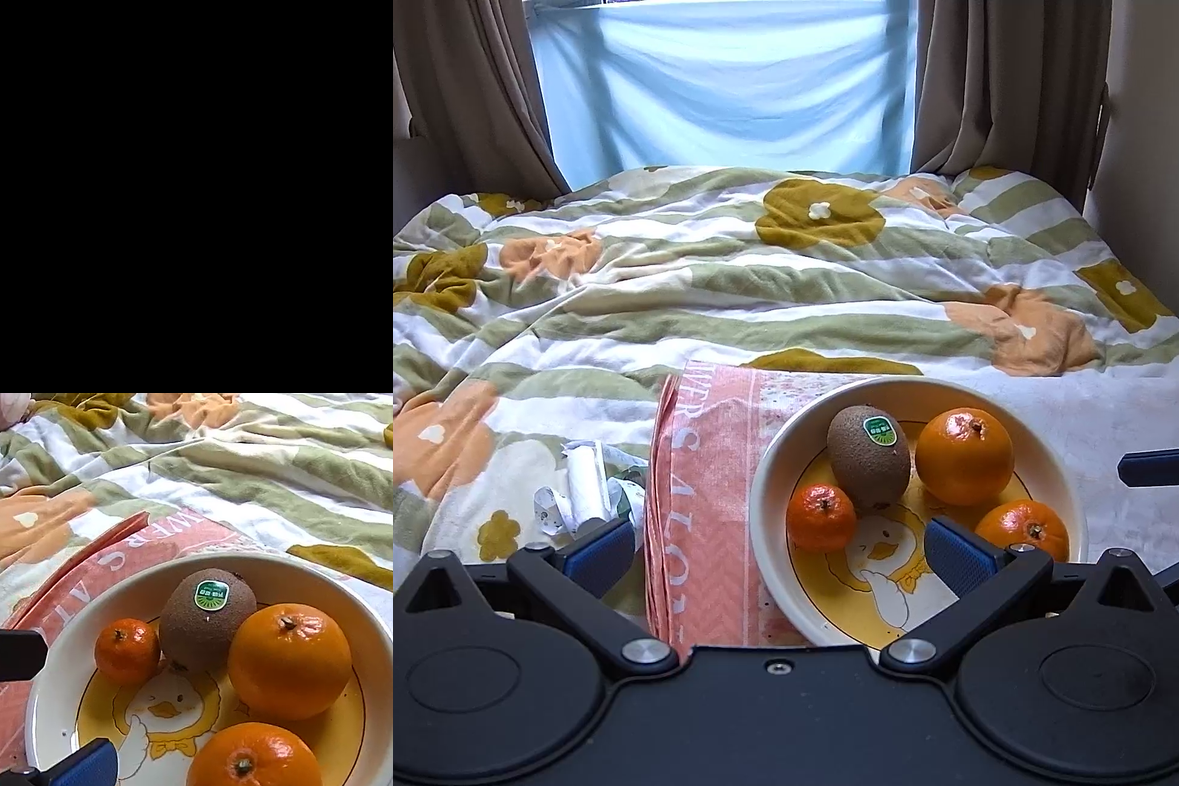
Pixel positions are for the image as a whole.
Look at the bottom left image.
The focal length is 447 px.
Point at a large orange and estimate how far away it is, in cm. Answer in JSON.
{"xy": [290, 663], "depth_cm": 20.6}
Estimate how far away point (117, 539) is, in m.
0.36
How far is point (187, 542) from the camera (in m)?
0.37
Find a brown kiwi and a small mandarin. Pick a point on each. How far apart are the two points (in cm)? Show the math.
Brown kiwi: pixel (206, 621), depth ≈ 23.9 cm
Small mandarin: pixel (127, 651), depth ≈ 24.0 cm
Gap across the image ≈ 4.7 cm
Depth gap = 24.0 - 23.9 = 0.1 cm
Total distance = √(gap across the image² + depth gap²) = √(4.7² + 0.1²) = 4.7 cm
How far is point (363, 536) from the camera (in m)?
0.63
